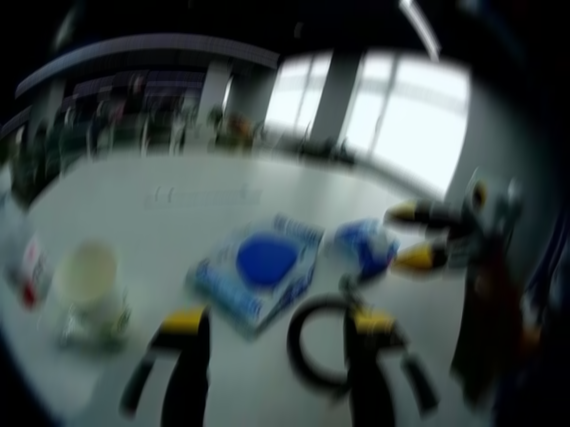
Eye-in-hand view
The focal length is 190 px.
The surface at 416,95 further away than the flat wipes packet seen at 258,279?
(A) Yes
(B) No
A

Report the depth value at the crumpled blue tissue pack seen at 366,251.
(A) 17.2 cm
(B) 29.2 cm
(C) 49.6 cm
B

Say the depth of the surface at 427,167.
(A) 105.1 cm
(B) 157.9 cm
B

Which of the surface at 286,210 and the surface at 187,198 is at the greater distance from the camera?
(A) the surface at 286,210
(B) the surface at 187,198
A

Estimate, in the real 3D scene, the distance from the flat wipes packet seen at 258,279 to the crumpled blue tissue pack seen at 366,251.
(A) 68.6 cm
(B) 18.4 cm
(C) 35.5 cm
B

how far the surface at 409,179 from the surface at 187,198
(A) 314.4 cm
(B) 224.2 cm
B

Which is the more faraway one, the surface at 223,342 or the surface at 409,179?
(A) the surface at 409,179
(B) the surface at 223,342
A

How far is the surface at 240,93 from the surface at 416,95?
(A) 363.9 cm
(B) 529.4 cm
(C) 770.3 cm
B

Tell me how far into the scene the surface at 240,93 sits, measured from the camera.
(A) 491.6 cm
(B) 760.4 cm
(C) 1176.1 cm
A

